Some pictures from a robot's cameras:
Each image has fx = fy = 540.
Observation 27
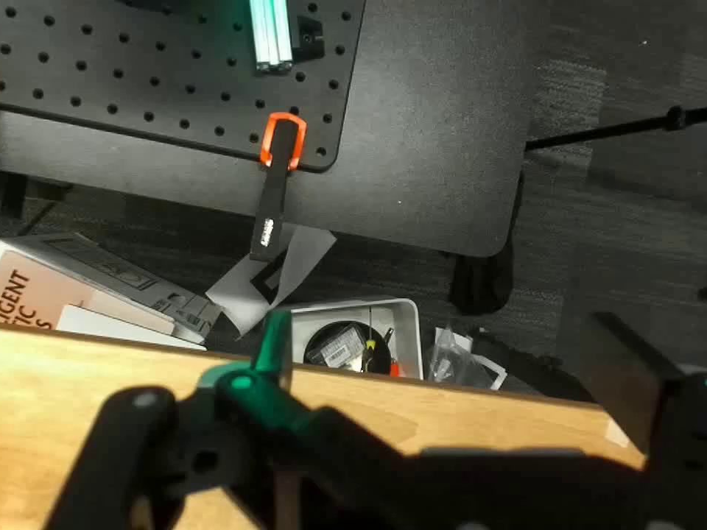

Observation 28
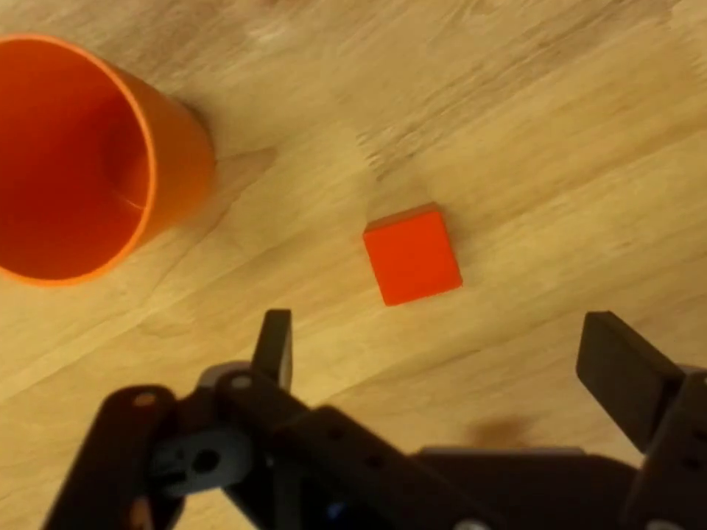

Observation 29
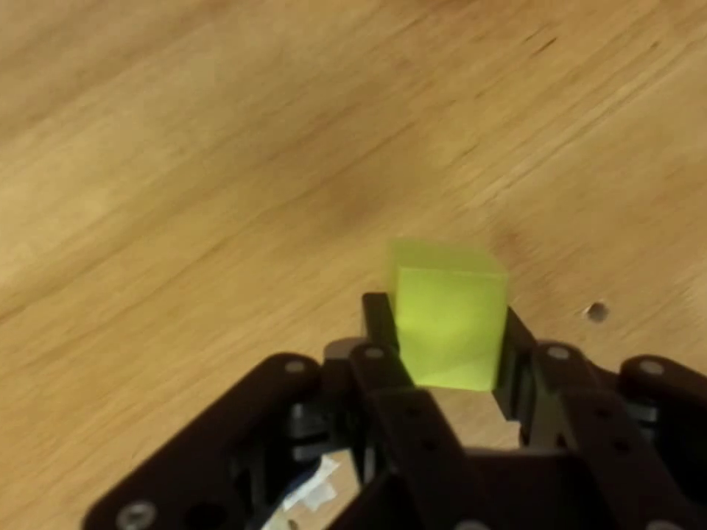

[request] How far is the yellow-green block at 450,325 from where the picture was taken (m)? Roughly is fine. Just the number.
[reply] 0.14
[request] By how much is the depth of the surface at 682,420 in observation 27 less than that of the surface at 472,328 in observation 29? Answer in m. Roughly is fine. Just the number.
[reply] 0.05
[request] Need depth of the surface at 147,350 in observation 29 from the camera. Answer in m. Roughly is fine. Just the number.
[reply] 0.20
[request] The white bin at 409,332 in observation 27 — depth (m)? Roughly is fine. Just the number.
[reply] 1.22
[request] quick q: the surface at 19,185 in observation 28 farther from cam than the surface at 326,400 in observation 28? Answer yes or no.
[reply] no
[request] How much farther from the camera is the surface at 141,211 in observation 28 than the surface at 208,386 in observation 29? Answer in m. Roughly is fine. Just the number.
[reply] 0.04
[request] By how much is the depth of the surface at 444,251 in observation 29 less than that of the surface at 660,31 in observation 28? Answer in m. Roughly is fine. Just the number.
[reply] 0.06
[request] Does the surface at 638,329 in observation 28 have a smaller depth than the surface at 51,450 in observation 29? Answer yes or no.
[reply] no
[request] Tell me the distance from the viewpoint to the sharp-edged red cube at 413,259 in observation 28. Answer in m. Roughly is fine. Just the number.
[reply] 0.21
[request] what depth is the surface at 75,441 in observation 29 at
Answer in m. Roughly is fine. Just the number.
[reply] 0.20
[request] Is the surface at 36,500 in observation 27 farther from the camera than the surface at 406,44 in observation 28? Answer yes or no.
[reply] yes
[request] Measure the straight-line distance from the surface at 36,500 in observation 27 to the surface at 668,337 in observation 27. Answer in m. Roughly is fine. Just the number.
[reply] 1.65
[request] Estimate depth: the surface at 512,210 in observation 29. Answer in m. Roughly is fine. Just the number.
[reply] 0.22
